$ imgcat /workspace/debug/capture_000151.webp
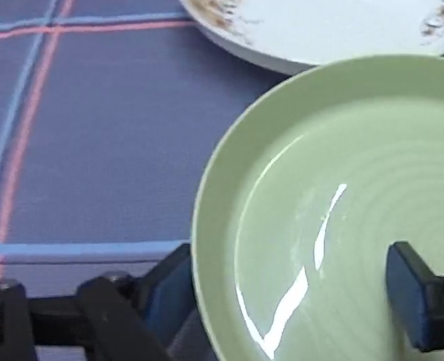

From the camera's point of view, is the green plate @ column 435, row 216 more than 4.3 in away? yes
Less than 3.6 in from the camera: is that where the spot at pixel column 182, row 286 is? no
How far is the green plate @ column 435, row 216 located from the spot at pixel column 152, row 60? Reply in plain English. Around 7.2 in, point to point.
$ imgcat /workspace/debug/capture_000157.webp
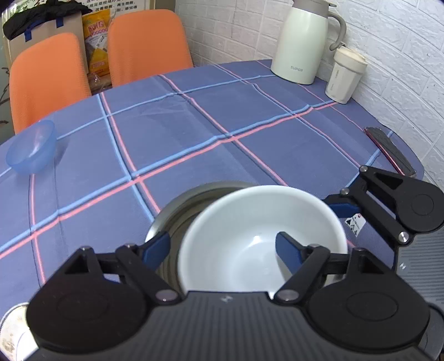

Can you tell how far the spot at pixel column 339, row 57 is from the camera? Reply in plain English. About 14.9 in.
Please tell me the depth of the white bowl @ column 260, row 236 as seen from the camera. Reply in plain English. 5.9 in from the camera.
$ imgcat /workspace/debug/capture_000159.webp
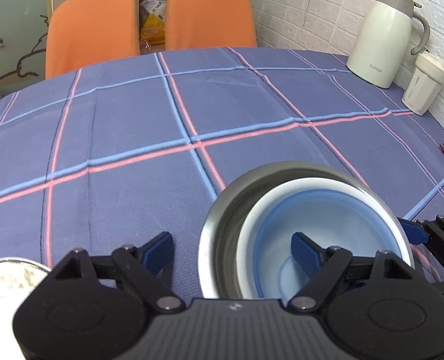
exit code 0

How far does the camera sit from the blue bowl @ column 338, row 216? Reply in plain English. Somewhere near 5.4 in.
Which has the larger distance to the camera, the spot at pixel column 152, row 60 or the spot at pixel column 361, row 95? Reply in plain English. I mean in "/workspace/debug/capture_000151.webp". the spot at pixel column 152, row 60
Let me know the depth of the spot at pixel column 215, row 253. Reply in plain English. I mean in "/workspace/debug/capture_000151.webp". I'd say 5.8 in.
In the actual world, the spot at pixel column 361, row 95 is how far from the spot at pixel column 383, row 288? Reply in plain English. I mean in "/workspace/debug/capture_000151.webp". Roughly 2.8 in.
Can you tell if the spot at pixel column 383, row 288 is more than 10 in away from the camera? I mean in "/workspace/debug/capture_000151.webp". no
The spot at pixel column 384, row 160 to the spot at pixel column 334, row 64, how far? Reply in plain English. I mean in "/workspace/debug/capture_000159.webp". It comes to 13.5 in.
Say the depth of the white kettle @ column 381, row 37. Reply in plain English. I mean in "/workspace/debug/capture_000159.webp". Roughly 13.7 in.
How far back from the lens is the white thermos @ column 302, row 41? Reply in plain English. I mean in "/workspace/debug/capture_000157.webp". Approximately 15.9 in.
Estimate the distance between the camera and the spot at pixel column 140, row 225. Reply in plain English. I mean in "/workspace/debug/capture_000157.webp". Maybe 7.7 in.
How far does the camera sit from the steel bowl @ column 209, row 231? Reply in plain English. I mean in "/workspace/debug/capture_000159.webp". 4.6 in.
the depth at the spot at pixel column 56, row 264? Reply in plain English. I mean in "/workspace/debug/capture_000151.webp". About 7.6 in from the camera.
